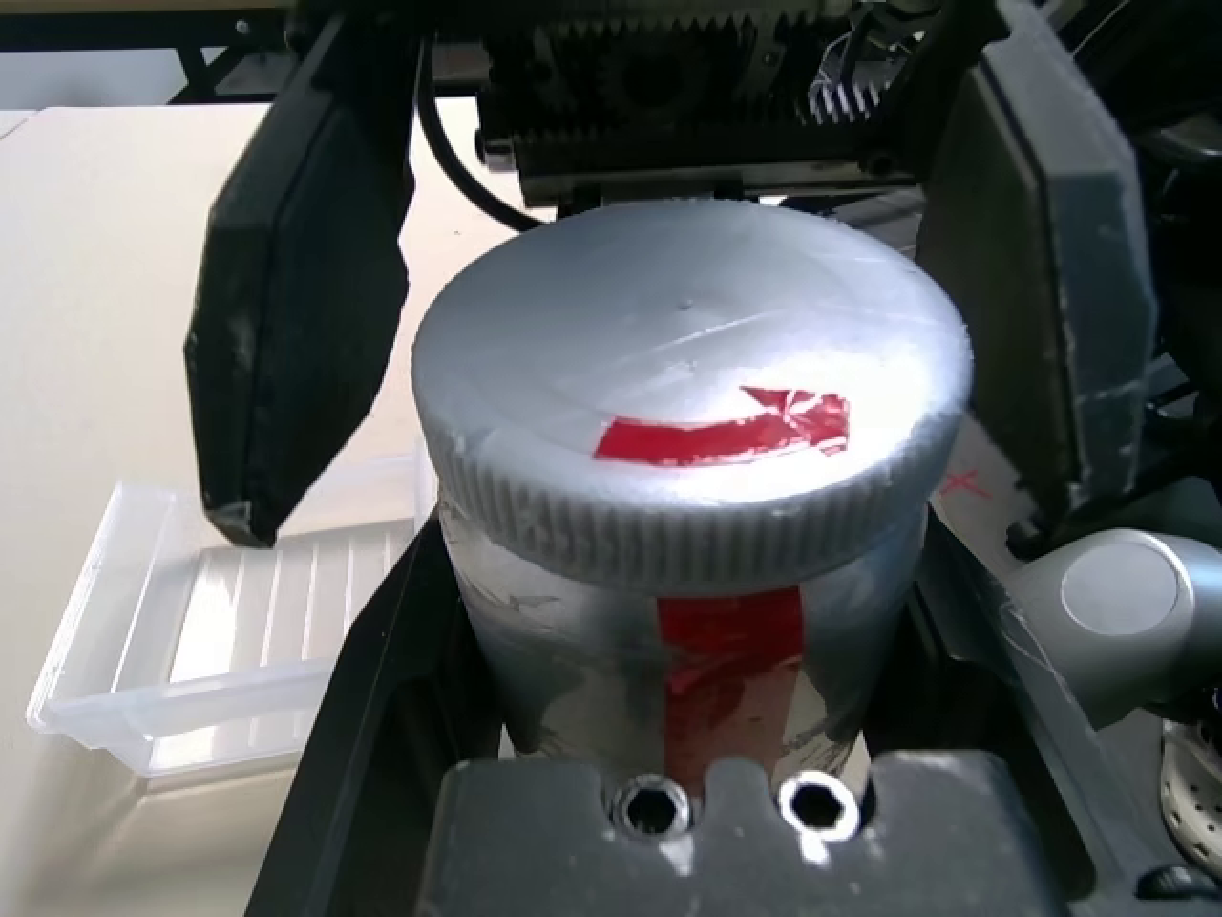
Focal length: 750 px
[request] Does the grey cap at 680,396 measure narrower than 8 cm?
[reply] Yes
[request] Assuming the vertical red strip stays put, should the curved red arrow be carried down or up in the picture to reach it?
[reply] down
[request] The location of the curved red arrow at 799,419: how do I move the grey cap at 680,396 there, using the camera's left/right, up/down and forward/back? I need it in cm.
[reply] right: 1.1, down: 0.2, back: 0.3
